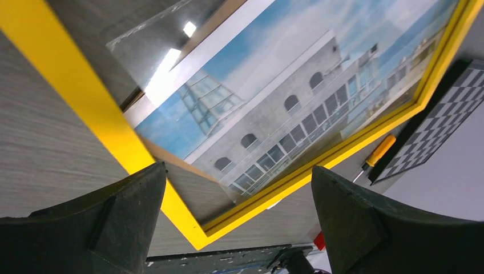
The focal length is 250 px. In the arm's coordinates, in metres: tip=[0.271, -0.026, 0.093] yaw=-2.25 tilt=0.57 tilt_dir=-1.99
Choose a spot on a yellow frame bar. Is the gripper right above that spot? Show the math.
Yellow frame bar: pixel (45, 45)
Spot straight below the gripper: (187, 106)
Offset right in the image: about -0.068 m
Offset up in the image: about 0.068 m
Image right, in the arm's axes = (cos(yaw), sin(yaw)) = (cos(-2.25), sin(-2.25)) = (-0.628, -0.778)
Image up, in the arm's axes = (-sin(yaw), cos(yaw)) = (0.778, -0.628)
Move = offset right * image right + offset up * image up = -0.068 * (-0.628, -0.778) + 0.068 * (0.778, -0.628) = (0.096, 0.010) m
New position = tip + move = (0.271, -0.026) + (0.096, 0.010) = (0.367, -0.016) m
Distance to move = sqrt(0.096^2 + 0.010^2) = 0.097 m
Lined up (within 0.02 m)? 0.097 >= 0.02, so no
